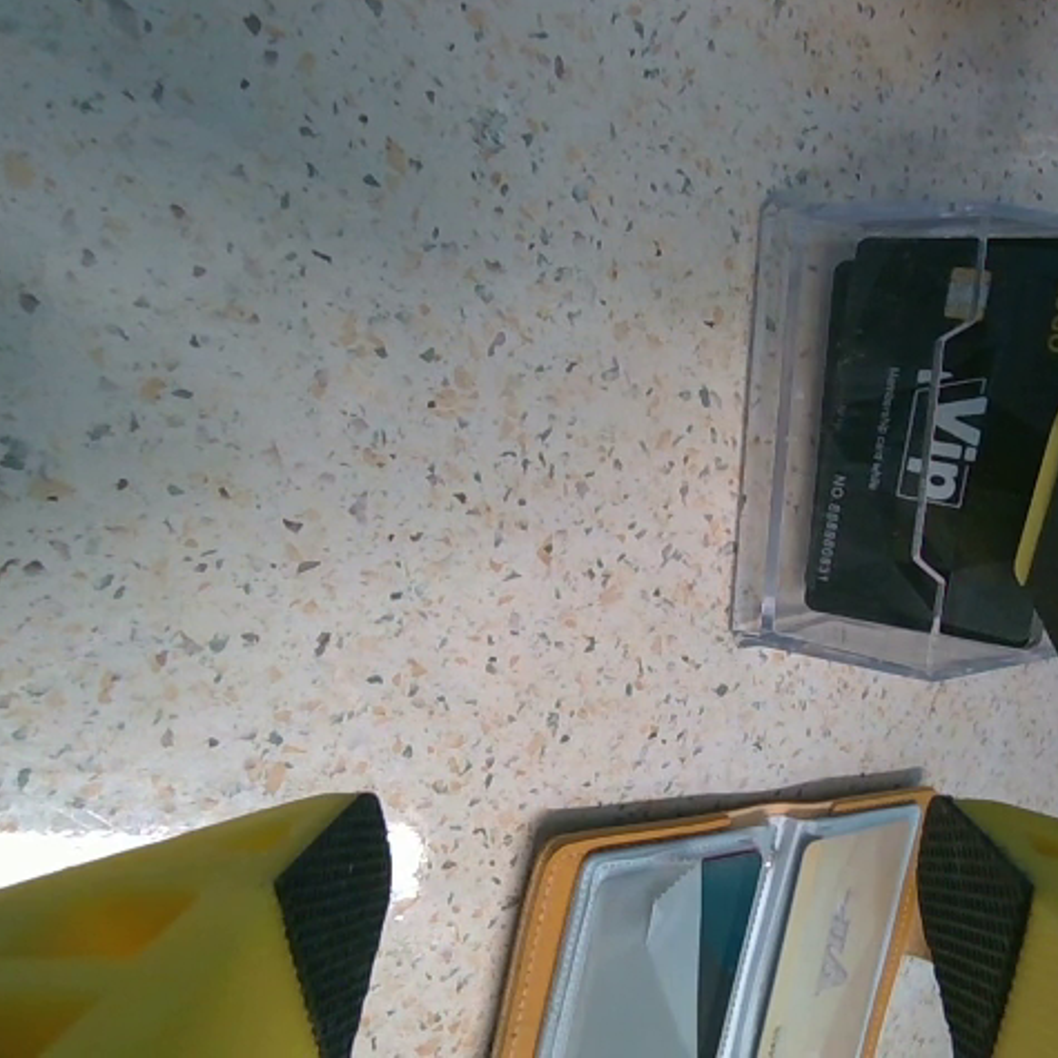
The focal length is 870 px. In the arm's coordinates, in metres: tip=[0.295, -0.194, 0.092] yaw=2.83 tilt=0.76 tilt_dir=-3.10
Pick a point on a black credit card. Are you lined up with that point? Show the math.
Black credit card: pixel (905, 290)
Spot straight below the gripper: (349, 636)
Offset right in the image ≈ 0.119 m
Offset up in the image ≈ 0.060 m
Image right, in the arm's axes = (cos(yaw), sin(yaw)) = (cos(2.83), sin(2.83)) = (-0.952, 0.307)
Image up, in the arm's axes = (-sin(yaw), cos(yaw)) = (-0.307, -0.952)
Move = offset right × image right + offset up × image up = 0.119 × (-0.952, 0.307) + 0.060 × (-0.307, -0.952) = (-0.132, -0.021) m
New position = tip + move = (0.295, -0.194) + (-0.132, -0.021) = (0.163, -0.215) m
Length of the move = √((-0.132)² + (-0.021)²) = 0.134 m
Lined up (within 0.02 m)? 0.134 ≥ 0.02, so no
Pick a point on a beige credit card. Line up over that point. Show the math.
Beige credit card: pixel (851, 874)
Spot straight below the gripper: (349, 636)
Offset right in the image ≈ 0.137 m
Offset up in the image ≈ -0.104 m
Image right, in the arm's axes = (cos(yaw), sin(yaw)) = (cos(2.83), sin(2.83)) = (-0.952, 0.307)
Image up, in the arm's axes = (-sin(yaw), cos(yaw)) = (-0.307, -0.952)
Move = offset right × image right + offset up × image up = 0.137 × (-0.952, 0.307) + (-0.104) × (-0.307, -0.952) = (-0.098, 0.141) m
New position = tip + move = (0.295, -0.194) + (-0.098, 0.141) = (0.197, -0.053) m
Length of the move = √((-0.098)² + 0.141²) = 0.172 m
Lined up already (within 0.02 m)? 0.172 ≥ 0.02, so no
